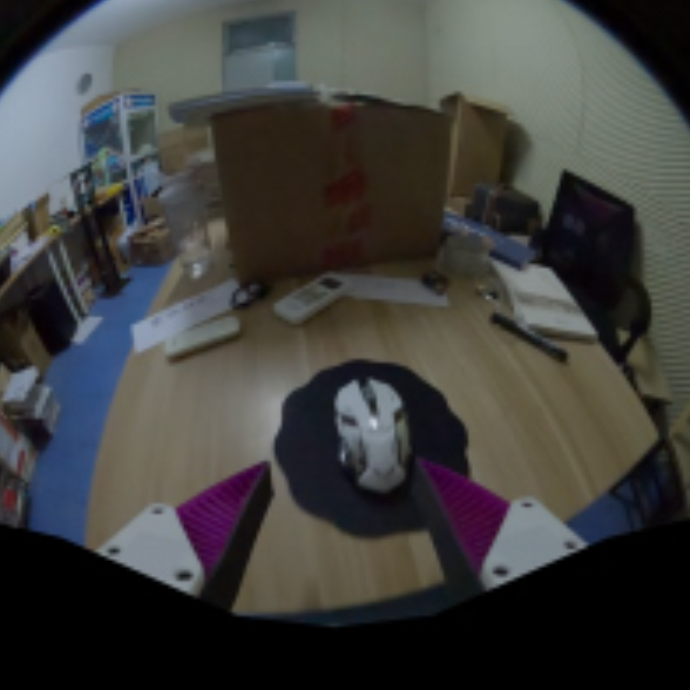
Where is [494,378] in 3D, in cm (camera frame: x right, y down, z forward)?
(19.7, 4.3, 37.1)

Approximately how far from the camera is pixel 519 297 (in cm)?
48.4

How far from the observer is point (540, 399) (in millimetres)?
340

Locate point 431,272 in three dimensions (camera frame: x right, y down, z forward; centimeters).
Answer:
(16.4, -13.7, 56.0)

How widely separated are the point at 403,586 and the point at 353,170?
55.5cm

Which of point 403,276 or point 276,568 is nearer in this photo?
point 276,568

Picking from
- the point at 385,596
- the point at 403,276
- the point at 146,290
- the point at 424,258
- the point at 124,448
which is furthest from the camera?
the point at 146,290

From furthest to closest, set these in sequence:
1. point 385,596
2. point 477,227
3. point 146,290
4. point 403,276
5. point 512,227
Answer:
point 146,290 > point 512,227 > point 477,227 > point 403,276 > point 385,596

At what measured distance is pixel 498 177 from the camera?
74.68 inches

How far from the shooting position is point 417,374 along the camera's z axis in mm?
376

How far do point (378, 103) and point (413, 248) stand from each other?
0.988ft

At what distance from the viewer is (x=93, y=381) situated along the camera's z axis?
4.267 feet

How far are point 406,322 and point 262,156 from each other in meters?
0.34

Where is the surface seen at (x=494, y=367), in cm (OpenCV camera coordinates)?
(20.4, 3.1, 38.6)

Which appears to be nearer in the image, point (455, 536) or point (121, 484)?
point (455, 536)

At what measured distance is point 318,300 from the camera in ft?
1.54

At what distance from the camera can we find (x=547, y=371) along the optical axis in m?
0.38

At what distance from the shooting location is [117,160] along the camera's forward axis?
203.7 cm

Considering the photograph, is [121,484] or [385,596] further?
[121,484]

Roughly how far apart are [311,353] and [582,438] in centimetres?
38.3

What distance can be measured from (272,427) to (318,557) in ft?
0.49

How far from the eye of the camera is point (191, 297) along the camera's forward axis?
518 mm

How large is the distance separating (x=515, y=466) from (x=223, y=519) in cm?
29.8
